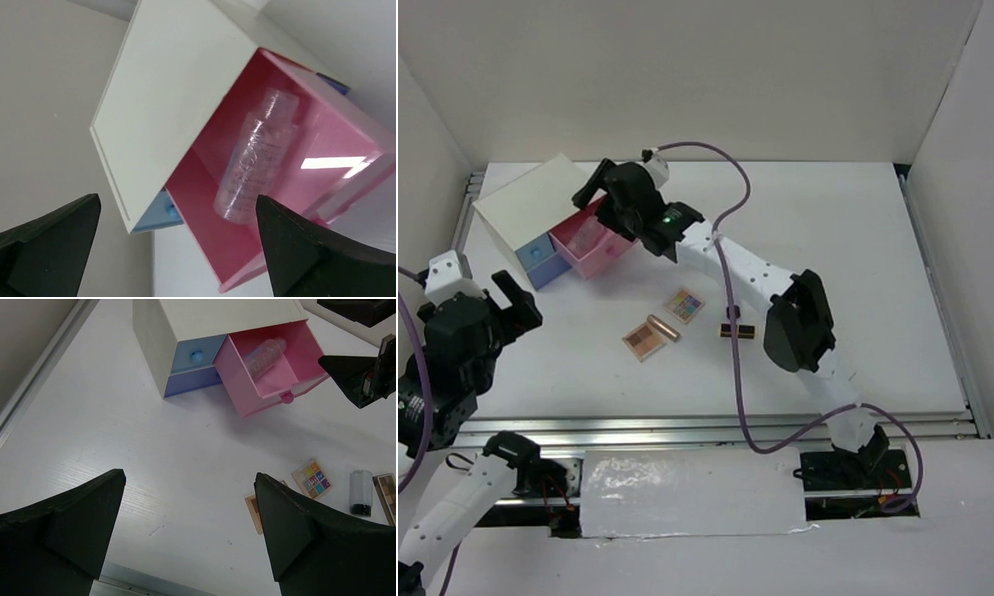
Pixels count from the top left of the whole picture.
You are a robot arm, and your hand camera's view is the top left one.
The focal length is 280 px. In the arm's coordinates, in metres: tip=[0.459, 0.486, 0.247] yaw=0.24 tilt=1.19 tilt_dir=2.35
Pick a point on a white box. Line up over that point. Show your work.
White box: at (167, 89)
Spot straight below the gripper: (308, 194)
Gap right in the image ≈ -0.085 m
Gap up in the image ≈ 0.094 m
Image right, in the arm's axes = (cos(yaw), sin(yaw)) = (cos(0.24), sin(0.24)) = (0.971, 0.238)
Image up, in the arm's axes = (-sin(yaw), cos(yaw)) = (-0.238, 0.971)
Move = gap right * image right + gap up * image up = -0.085 * (0.971, 0.238) + 0.094 * (-0.238, 0.971) = (-0.105, 0.071) m
New position = tip + move = (0.459, 0.486) + (-0.105, 0.071) = (0.354, 0.557) m
Distance to move = sqrt((-0.105)^2 + 0.071^2) = 0.127 m
Already lined up (within 0.02 m)? 0.127 >= 0.02, so no
